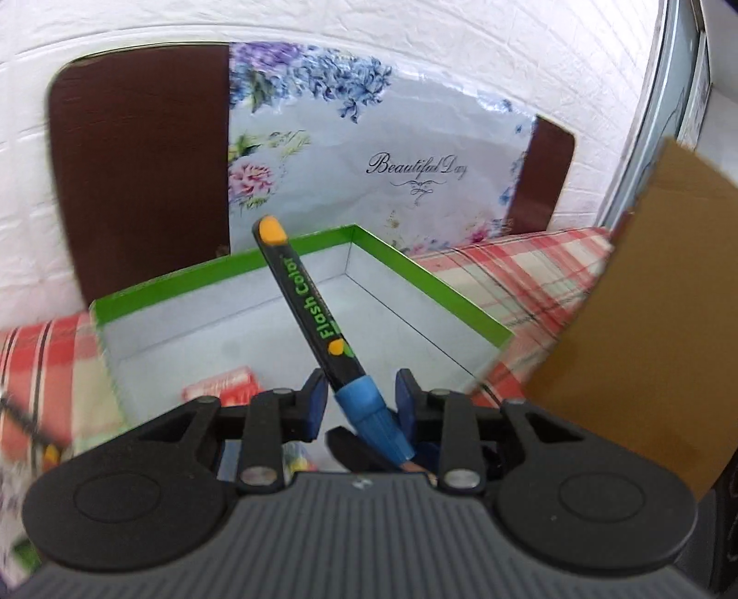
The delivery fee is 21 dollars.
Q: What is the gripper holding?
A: a black marker with a blue end
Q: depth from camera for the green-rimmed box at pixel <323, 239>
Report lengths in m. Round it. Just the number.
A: 0.34
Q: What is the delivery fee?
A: 21 dollars
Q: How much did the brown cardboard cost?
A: The photo can't show what the cardboard cost.
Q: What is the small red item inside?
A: The small red item is in the white box with the green rim.
